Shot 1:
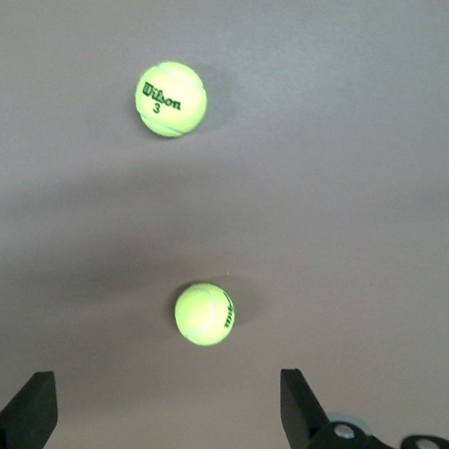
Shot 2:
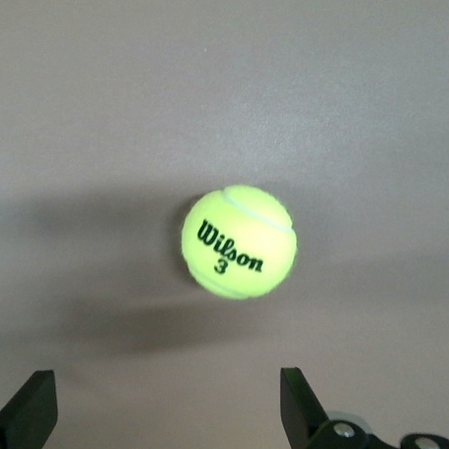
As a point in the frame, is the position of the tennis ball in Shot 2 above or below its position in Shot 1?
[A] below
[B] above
A
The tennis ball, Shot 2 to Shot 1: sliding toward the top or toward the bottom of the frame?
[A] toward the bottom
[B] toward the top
B
